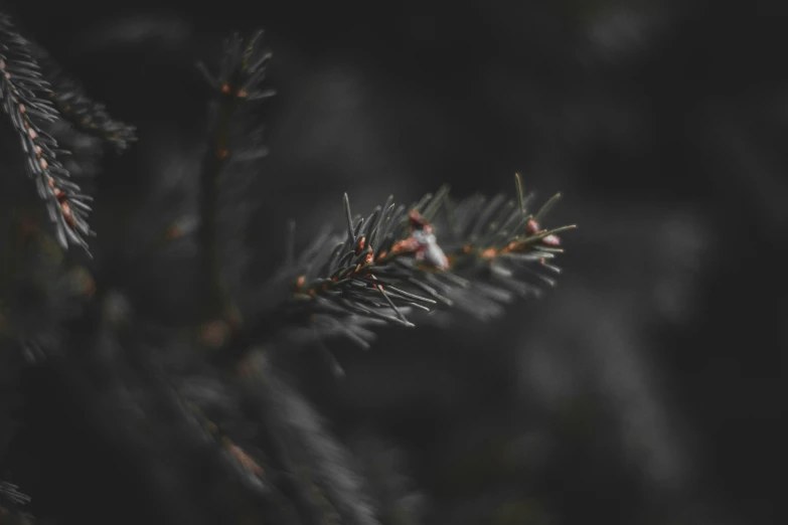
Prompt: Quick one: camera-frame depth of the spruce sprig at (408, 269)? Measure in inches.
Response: 6.4 in

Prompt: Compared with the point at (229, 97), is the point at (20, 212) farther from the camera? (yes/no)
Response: yes

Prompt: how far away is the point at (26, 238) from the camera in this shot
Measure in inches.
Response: 8.7 in

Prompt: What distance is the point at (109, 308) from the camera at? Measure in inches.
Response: 8.6 in

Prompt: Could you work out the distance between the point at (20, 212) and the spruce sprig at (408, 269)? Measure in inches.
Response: 5.5 in

